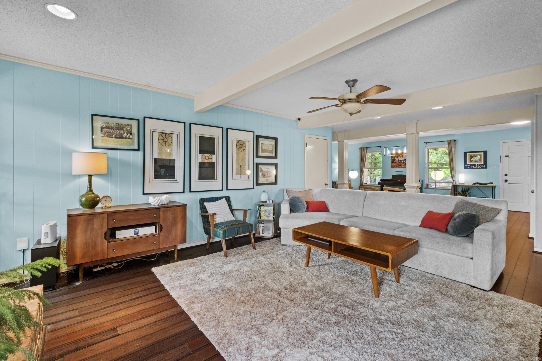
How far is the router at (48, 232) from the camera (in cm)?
241.0
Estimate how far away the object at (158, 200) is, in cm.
309.0
